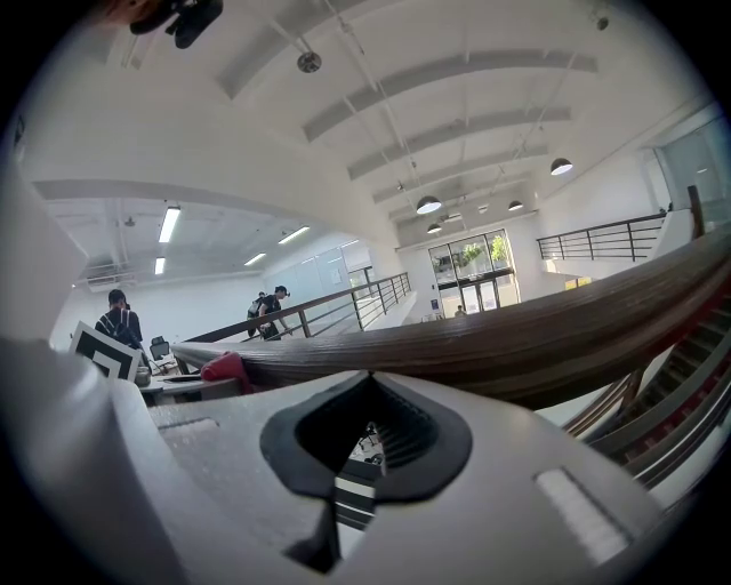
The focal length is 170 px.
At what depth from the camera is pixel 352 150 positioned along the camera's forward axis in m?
2.945

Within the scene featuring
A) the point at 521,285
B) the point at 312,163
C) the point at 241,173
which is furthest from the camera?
the point at 521,285

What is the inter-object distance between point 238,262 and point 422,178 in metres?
6.655

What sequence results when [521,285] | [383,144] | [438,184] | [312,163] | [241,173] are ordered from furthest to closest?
1. [521,285]
2. [438,184]
3. [383,144]
4. [312,163]
5. [241,173]

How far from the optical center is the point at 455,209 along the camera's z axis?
536.0cm

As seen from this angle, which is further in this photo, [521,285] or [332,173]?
[521,285]

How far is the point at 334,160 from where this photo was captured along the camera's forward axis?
3.012 meters

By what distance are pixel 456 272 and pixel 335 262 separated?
485.4cm

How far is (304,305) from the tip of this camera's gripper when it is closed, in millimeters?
1964

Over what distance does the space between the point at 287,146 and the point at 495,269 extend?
7.595 m

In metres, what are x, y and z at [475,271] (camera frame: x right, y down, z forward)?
(4.273, -0.664, 6.363)

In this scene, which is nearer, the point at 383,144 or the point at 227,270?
the point at 383,144

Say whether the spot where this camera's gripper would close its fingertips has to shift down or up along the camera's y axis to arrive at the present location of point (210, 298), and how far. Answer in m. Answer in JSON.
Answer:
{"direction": "down", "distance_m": 0.317}

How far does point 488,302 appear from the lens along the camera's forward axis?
6.520 metres

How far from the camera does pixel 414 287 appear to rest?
24.201 feet

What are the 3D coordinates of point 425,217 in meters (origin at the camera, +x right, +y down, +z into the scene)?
(2.167, -2.768, 6.364)

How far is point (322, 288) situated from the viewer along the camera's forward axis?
553.8 cm

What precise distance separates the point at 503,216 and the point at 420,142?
4.064m

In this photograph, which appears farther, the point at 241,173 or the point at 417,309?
the point at 417,309

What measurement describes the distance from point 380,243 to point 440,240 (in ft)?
8.924

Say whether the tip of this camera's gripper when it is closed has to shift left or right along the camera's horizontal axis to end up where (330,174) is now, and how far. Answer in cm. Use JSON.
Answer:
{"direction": "left", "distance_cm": 74.6}

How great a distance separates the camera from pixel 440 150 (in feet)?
10.473

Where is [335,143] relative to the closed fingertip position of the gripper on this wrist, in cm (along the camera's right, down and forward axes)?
(-65.6, -276.4, 254.2)

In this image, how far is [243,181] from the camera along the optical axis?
130.0 cm

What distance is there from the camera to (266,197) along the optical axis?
5.087 ft

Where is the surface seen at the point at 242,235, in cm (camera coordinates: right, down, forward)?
(-412.6, -167.2, 470.1)

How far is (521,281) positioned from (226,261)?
427.45 inches
